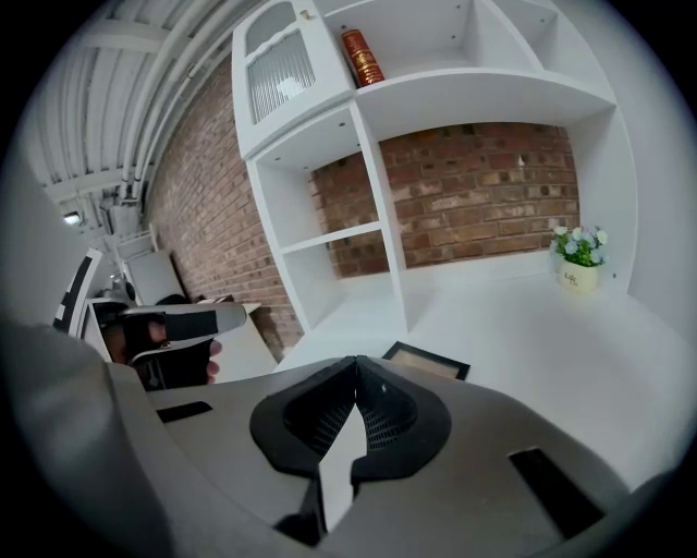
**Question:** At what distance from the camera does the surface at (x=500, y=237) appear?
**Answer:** 45.3 centimetres

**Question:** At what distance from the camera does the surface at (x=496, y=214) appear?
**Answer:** 43.3 centimetres

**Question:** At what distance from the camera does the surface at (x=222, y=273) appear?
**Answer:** 101.7 centimetres

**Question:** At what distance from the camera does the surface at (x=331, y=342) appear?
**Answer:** 39.4 centimetres

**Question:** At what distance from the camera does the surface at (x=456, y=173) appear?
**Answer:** 43.1 centimetres

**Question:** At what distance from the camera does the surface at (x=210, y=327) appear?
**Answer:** 10.2 centimetres

